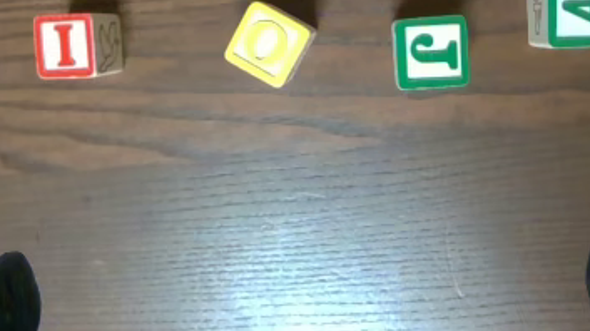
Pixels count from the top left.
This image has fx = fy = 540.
<question>Which side edge of the image, right or left, would the green-faced cube at 577,5 reach if pushed sideways along the longest route out?</question>
<answer>left</answer>
<question>In a copy of this image mirrored left-to-right, is the yellow-faced cube at 273,37 to the right or left of the green-faced cube at 577,5?</question>
<answer>right</answer>
